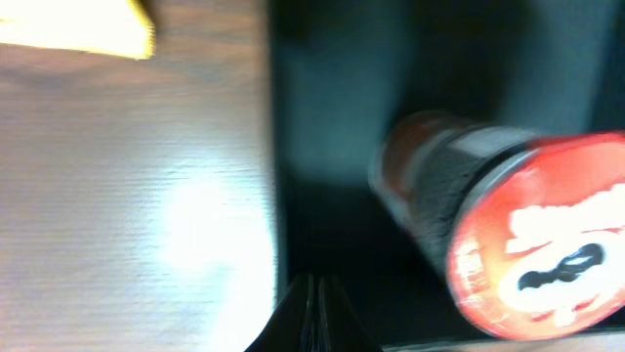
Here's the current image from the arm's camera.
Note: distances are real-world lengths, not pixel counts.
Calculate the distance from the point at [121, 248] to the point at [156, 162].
My estimate is 6.2 cm.
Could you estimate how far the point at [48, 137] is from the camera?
That's 17.2 cm.
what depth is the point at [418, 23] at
17.0 cm, roughly.
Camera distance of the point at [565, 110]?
19.2 cm from the camera.
